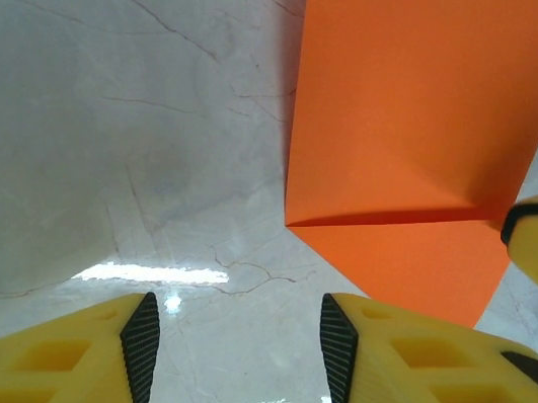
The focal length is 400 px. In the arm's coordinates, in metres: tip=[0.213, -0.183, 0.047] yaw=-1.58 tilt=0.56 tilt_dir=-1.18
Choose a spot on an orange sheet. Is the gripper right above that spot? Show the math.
Orange sheet: pixel (434, 61)
Going straight down, the gripper lands at: (184, 257)
Gap right in the picture ≈ 0.083 m
Gap up in the picture ≈ 0.058 m
Picture right, in the arm's axes = (cos(yaw), sin(yaw)) = (cos(-1.58), sin(-1.58)) = (-0.009, -1.000)
Picture up, in the arm's axes = (-sin(yaw), cos(yaw)) = (1.000, -0.009)
Move = gap right · picture right + gap up · picture up = 0.083 · (-0.009, -1.000) + 0.058 · (1.000, -0.009) = (0.057, -0.084) m
New position = tip + move = (0.213, -0.183) + (0.057, -0.084) = (0.270, -0.267) m
Length of the move = √(0.057² + (-0.084)²) = 0.102 m
Lined up (within 0.02 m)? 0.102 ≥ 0.02, so no
